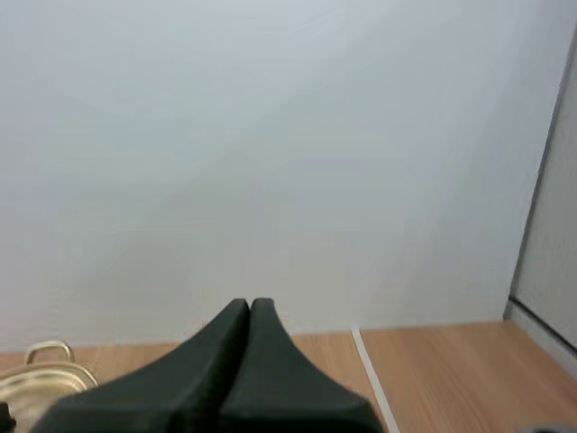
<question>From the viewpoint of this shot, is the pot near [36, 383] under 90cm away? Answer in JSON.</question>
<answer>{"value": true}</answer>
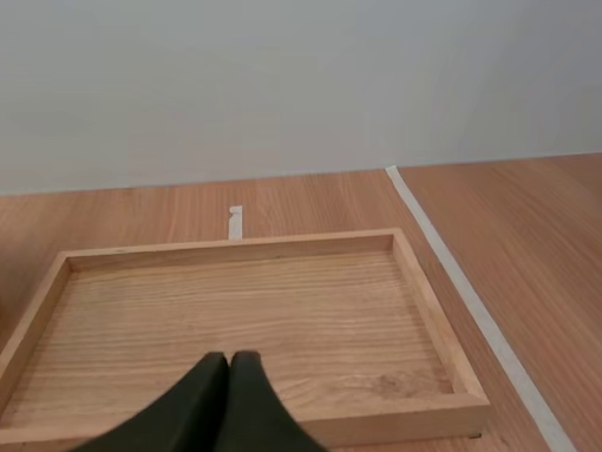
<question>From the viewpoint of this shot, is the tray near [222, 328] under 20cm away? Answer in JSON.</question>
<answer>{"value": false}</answer>
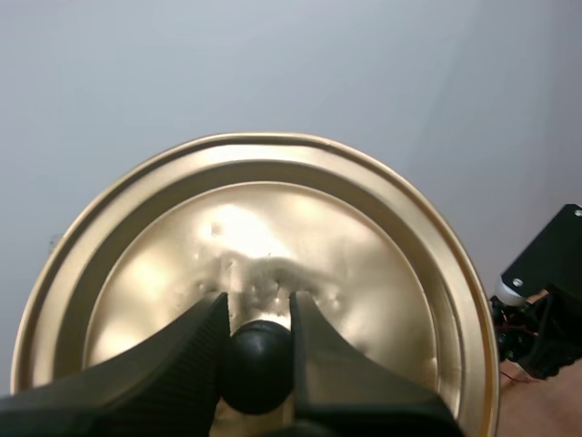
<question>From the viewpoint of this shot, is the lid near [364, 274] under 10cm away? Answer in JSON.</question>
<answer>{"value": false}</answer>
